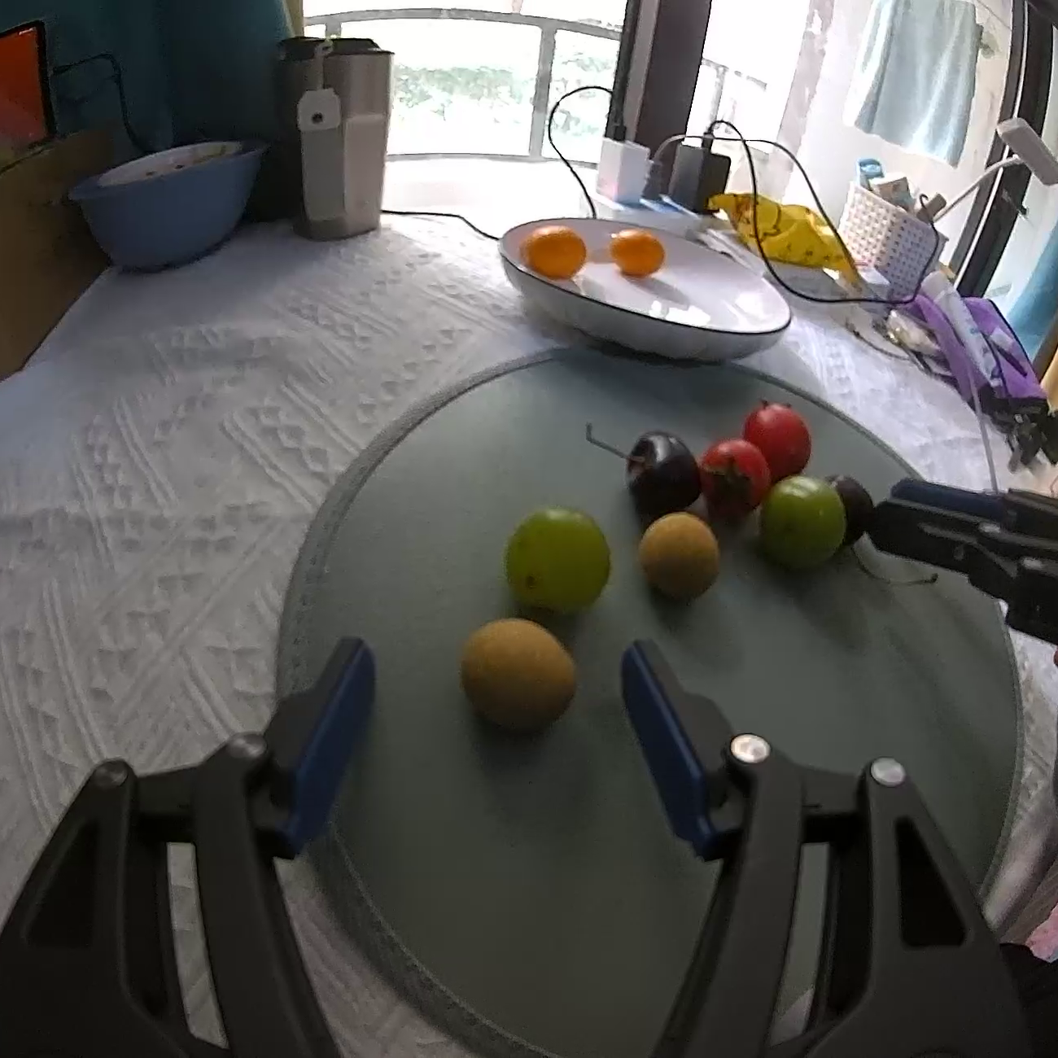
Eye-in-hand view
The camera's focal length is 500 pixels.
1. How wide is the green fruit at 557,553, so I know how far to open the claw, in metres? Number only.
0.028
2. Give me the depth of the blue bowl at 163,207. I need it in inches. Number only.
9.0
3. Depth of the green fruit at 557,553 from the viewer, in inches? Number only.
5.0
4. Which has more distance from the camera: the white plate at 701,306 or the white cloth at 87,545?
white plate
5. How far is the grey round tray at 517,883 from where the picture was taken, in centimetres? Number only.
9.5
